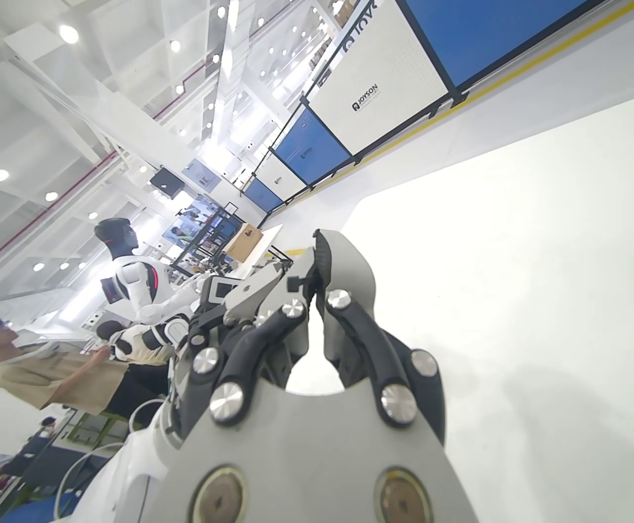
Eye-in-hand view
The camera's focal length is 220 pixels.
Prompt: I'd like the distance from the camera to the cardboard box at [243, 242].
a: 1.0 m
b: 1.8 m
Response: b: 1.8 m

Prompt: I'd like the distance from the camera to the point at [91, 115].
a: 5.6 m
b: 2.8 m
Response: b: 2.8 m

Prompt: I'd like the distance from the camera to the point at [488, 441].
a: 0.2 m
b: 0.3 m
Response: a: 0.2 m

